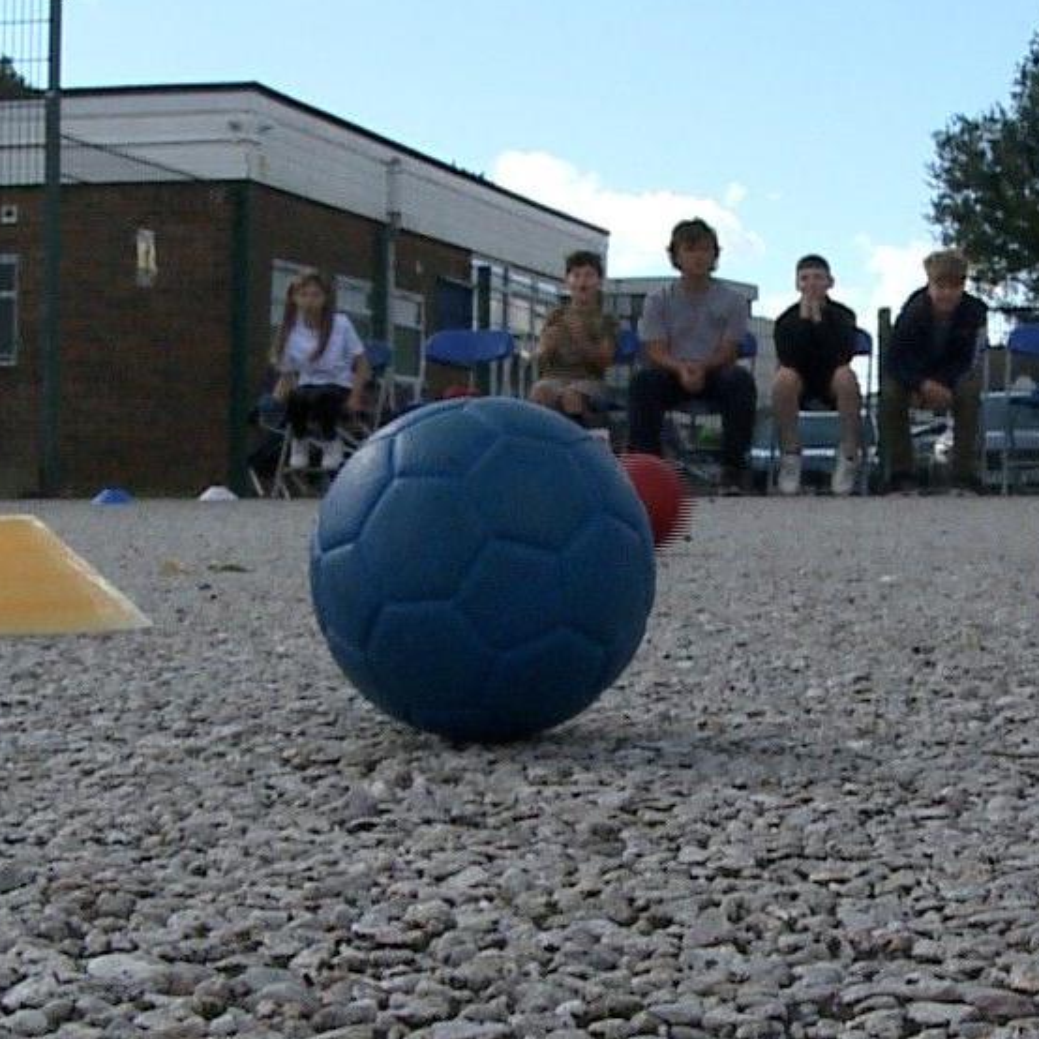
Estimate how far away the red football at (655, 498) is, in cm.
845.3
